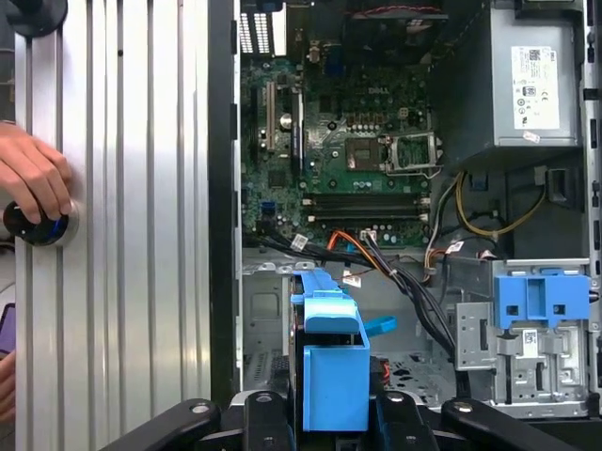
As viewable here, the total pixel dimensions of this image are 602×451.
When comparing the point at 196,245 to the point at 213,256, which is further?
the point at 196,245

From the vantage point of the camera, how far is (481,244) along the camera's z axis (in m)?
0.459

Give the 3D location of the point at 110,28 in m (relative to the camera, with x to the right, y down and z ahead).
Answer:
(-0.252, -0.270, 0.494)

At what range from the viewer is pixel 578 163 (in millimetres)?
342

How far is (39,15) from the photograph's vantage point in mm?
481

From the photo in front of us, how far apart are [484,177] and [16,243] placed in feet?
2.065

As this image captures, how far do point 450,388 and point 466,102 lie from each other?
30.3 cm

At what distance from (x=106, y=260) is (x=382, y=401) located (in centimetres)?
46.5

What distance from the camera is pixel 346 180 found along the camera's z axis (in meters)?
0.477

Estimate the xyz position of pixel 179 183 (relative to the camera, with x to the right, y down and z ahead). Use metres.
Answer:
(-0.157, -0.061, 0.490)

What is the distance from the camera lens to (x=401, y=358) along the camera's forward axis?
0.483m

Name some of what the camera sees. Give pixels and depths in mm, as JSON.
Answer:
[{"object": "disk", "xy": [335, 376], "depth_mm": 111}]

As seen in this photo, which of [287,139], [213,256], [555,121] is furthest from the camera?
[287,139]

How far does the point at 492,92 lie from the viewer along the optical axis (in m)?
0.343

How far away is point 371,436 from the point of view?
114 mm

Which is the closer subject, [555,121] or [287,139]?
[555,121]

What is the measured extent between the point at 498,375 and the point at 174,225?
0.401 metres

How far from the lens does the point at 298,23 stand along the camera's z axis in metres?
0.399
